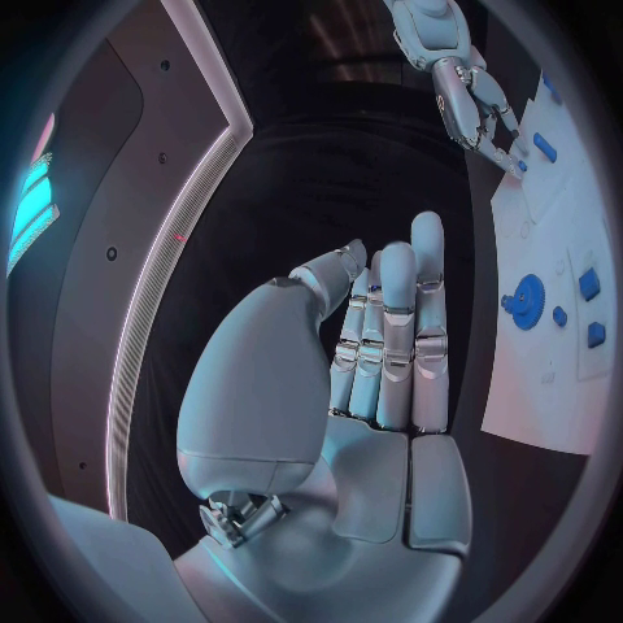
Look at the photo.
Would you say point column 300, row 171 lies more than 200 cm from where the camera is? (yes/no)
No
Judging by depth only, is point column 401, row 236 nearer to the viewer than point column 199, row 136? (yes/no)
Yes
distance camera point column 361, row 123
I need it in cm. Roughly is fine.
88
For this image, determine the depth of point column 379, row 221. I need it in cm. Roughly is fine.
66
What's the distance between point column 199, row 136 and point column 379, row 221, in cm? Roughly is fine.
198
Distance of point column 210, row 229 from the lens, in cm? Roughly is fine.
124
